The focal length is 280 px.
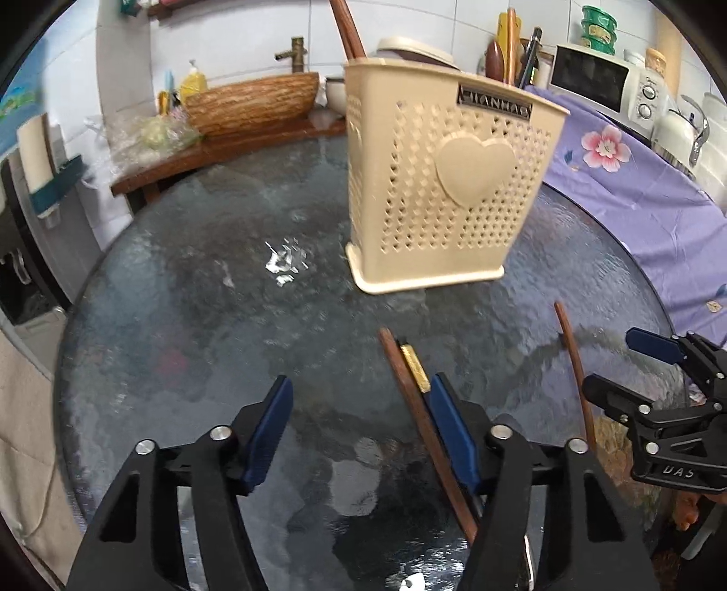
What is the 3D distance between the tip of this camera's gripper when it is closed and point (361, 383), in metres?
0.032

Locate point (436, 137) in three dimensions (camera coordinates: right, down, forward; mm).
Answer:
(38, -88, 123)

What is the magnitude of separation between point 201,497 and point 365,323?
0.153 meters

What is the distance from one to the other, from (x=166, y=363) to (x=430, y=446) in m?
0.179

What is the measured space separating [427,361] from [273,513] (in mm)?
128

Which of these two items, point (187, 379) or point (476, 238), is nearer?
point (187, 379)

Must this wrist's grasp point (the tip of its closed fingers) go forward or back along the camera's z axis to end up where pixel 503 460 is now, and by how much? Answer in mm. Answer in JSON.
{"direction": "back", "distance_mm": 71}

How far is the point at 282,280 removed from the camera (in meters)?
0.215

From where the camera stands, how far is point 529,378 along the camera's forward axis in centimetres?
16.3

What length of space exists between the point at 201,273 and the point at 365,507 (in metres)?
0.223

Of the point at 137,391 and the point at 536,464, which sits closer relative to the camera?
the point at 536,464

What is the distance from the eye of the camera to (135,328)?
0.175 m

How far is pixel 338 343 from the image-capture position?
17.9cm

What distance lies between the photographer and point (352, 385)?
0.159 metres

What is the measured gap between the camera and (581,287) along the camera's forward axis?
0.756 feet

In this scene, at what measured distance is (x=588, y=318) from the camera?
202 mm

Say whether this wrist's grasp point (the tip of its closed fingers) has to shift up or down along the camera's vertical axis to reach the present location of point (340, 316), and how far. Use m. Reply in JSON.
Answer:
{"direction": "up", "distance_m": 0.028}

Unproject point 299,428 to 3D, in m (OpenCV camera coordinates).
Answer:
(-0.035, 0.067, 0.140)

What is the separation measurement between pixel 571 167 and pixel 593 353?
0.672 metres

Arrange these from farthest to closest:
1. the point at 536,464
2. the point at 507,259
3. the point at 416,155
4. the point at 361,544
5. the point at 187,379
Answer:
the point at 507,259
the point at 187,379
the point at 416,155
the point at 361,544
the point at 536,464

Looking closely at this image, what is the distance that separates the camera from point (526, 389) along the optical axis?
0.516 feet

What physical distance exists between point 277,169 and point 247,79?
0.725m

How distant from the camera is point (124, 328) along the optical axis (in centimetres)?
17.3

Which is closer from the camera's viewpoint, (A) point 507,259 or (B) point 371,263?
(B) point 371,263

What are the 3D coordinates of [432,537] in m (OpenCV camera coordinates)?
(0.035, 0.116, 0.100)

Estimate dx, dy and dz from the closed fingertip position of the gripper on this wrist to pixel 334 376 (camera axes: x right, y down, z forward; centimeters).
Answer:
(-1.7, 0.7, 3.2)

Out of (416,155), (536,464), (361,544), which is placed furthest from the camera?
(416,155)
